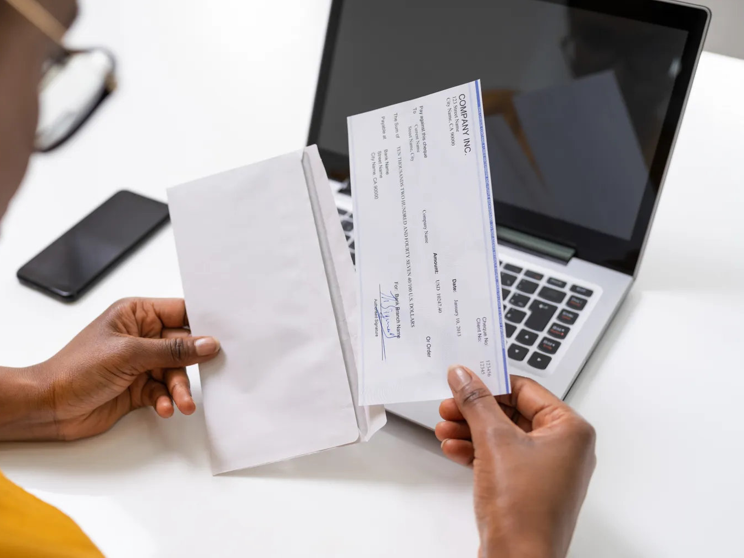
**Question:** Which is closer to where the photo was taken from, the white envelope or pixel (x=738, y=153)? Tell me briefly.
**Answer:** The nearer one is the white envelope.

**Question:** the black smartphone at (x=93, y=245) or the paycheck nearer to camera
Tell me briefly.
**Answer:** Pretty sure it's the paycheck.

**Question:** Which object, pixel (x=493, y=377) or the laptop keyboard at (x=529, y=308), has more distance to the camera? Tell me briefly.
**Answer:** I'd go with the laptop keyboard at (x=529, y=308).

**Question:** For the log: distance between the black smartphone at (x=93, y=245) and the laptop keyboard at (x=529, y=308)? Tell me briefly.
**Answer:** It's about 0.362 m.

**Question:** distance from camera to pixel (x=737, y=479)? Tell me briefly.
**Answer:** It's roughly 0.758 m from the lens.

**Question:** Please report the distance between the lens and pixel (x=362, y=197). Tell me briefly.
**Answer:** Its depth is about 0.751 m.

